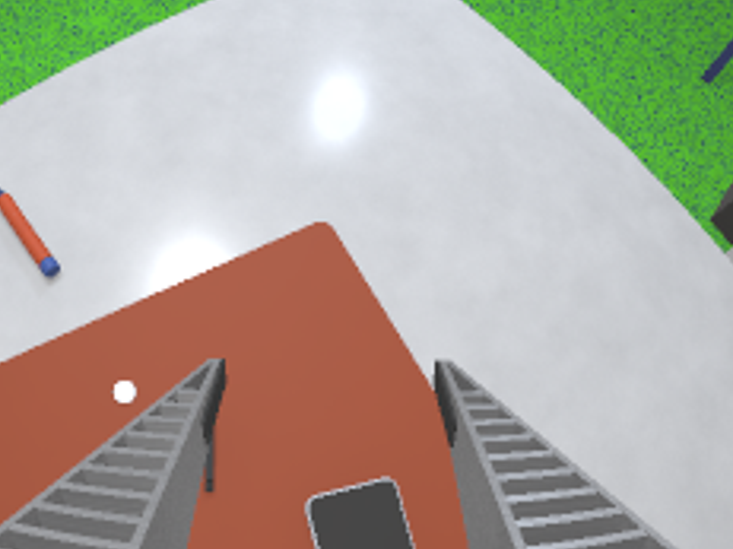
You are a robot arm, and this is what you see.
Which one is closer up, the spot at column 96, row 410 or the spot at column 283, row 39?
The spot at column 96, row 410 is closer.
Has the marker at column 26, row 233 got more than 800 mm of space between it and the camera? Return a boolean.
False
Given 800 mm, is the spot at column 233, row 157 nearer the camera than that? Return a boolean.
True
